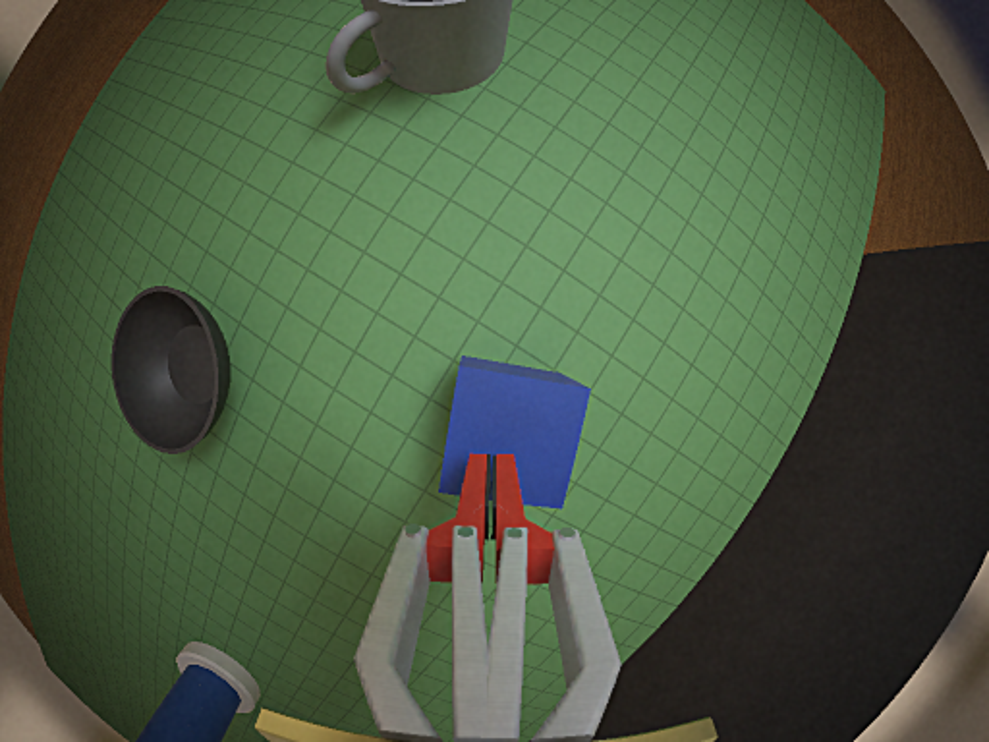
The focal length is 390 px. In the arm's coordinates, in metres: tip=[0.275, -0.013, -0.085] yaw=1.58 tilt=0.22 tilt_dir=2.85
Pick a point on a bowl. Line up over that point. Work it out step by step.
Bowl: pixel (170, 370)
Going straight down, the gripper lands at: (489, 460)
Gap right in the image ≈ -0.214 m
Gap up in the image ≈ 0.030 m
Image right, in the arm's axes = (cos(yaw), sin(yaw)) = (cos(1.58), sin(1.58)) = (-0.009, 1.000)
Image up, in the arm's axes = (-sin(yaw), cos(yaw)) = (-1.000, -0.009)
Move = gap right × image right + gap up × image up = -0.214 × (-0.009, 1.000) + 0.030 × (-1.000, -0.009) = (-0.028, -0.214) m
New position = tip + move = (0.275, -0.013) + (-0.028, -0.214) = (0.247, -0.227) m
Length of the move = √((-0.028)² + (-0.214)²) = 0.216 m
Lined up before moving (within 0.02 m)? 0.216 ≥ 0.02, so no
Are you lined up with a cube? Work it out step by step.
Cube: pixel (516, 426)
Going straight down, the gripper lands at: (489, 460)
Gap right in the image ≈ 0.011 m
Gap up in the image ≈ 0.016 m
Image right, in the arm's axes = (cos(yaw), sin(yaw)) = (cos(1.58), sin(1.58)) = (-0.009, 1.000)
Image up, in the arm's axes = (-sin(yaw), cos(yaw)) = (-1.000, -0.009)
Move = gap right × image right + gap up × image up = 0.011 × (-0.009, 1.000) + 0.016 × (-1.000, -0.009) = (-0.016, 0.011) m
New position = tip + move = (0.275, -0.013) + (-0.016, 0.011) = (0.259, -0.002) m
Length of the move = √((-0.016)² + 0.011²) = 0.019 m
Lined up (within 0.02 m)? 0.019 < 0.02, so yes
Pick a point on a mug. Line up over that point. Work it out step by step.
Mug: pixel (425, 45)
Going straight down, the gripper lands at: (489, 460)
Gap right in the image ≈ -0.037 m
Gap up in the image ≈ 0.203 m
Image right, in the arm's axes = (cos(yaw), sin(yaw)) = (cos(1.58), sin(1.58)) = (-0.009, 1.000)
Image up, in the arm's axes = (-sin(yaw), cos(yaw)) = (-1.000, -0.009)
Move = gap right × image right + gap up × image up = -0.037 × (-0.009, 1.000) + 0.203 × (-1.000, -0.009) = (-0.203, -0.039) m
New position = tip + move = (0.275, -0.013) + (-0.203, -0.039) = (0.072, -0.052) m
Length of the move = √((-0.203)² + (-0.039)²) = 0.207 m
Lined up before moving (within 0.02 m)? 0.207 ≥ 0.02, so no
